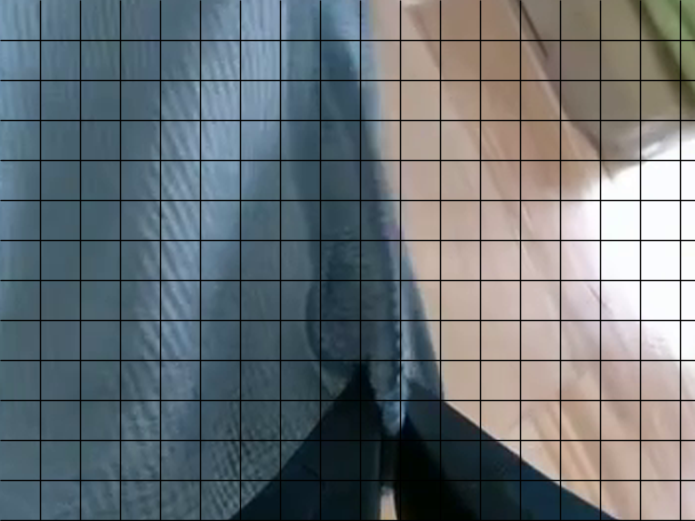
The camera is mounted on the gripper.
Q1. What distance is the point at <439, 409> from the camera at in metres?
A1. about 0.091 m

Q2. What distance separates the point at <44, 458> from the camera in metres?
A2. about 0.119 m

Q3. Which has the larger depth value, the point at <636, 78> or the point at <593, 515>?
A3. the point at <636, 78>

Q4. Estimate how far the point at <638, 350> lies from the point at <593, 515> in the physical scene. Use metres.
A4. about 0.154 m

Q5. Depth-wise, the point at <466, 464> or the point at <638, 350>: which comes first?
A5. the point at <466, 464>

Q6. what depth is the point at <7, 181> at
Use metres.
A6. about 0.133 m

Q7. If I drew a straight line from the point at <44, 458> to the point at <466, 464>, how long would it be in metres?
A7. about 0.087 m

